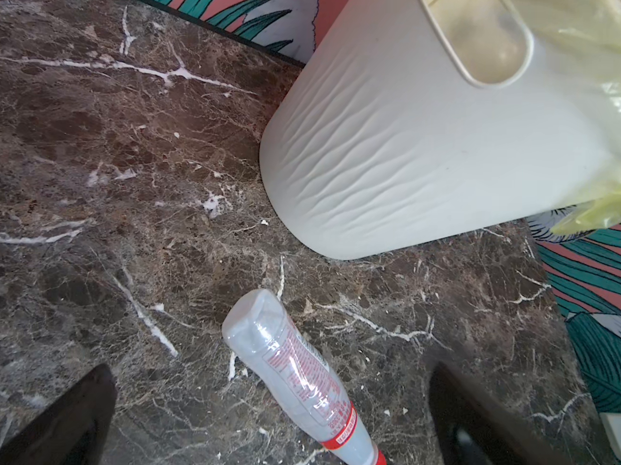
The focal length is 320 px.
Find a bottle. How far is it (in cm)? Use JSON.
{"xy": [261, 334], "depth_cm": 25.7}
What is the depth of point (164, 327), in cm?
28.2
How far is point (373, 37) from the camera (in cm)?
22.2
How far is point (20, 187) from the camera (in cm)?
26.8
